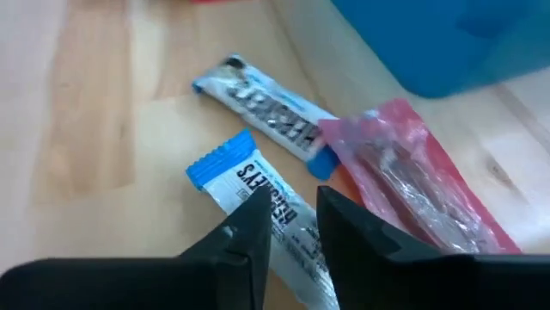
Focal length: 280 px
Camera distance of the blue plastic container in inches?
Its depth is about 5.4 in.
